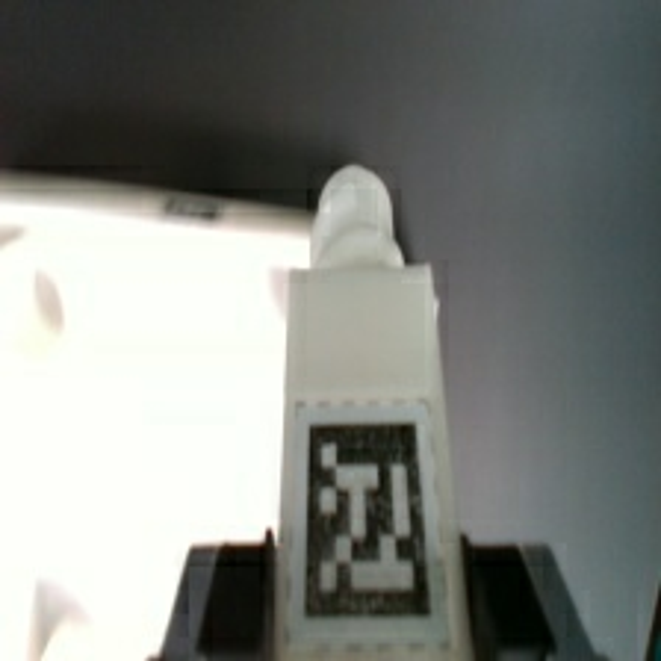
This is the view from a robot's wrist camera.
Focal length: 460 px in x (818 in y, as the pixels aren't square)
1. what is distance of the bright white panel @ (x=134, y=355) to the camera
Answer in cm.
Around 17.0 cm
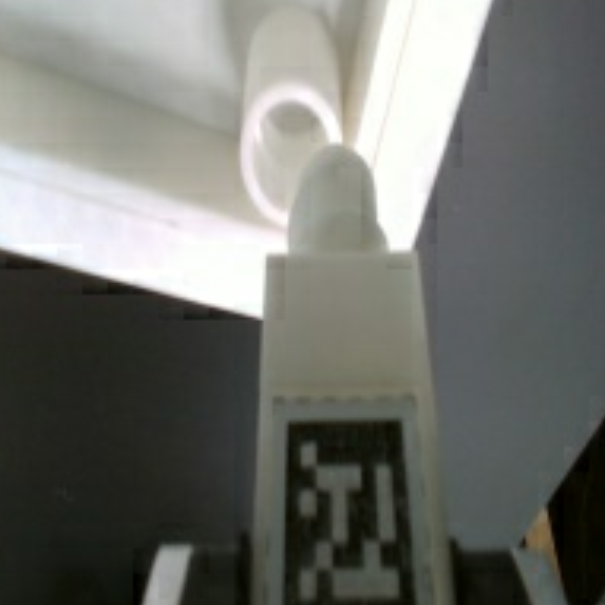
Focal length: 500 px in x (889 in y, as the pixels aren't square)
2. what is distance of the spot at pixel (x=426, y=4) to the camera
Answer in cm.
Around 13.7 cm
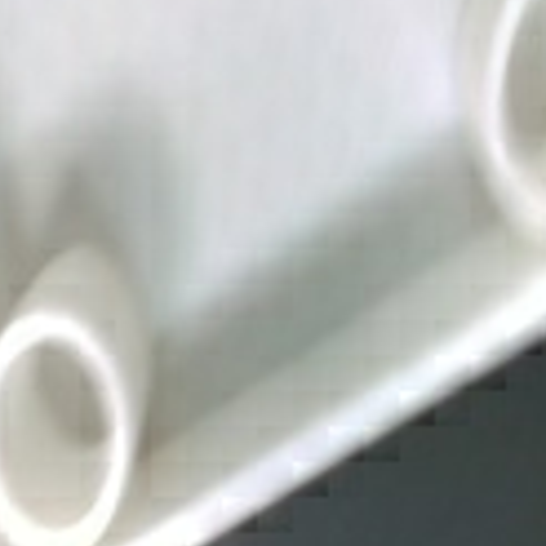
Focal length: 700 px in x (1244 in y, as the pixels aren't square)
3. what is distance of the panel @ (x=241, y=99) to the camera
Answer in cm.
Around 16.8 cm
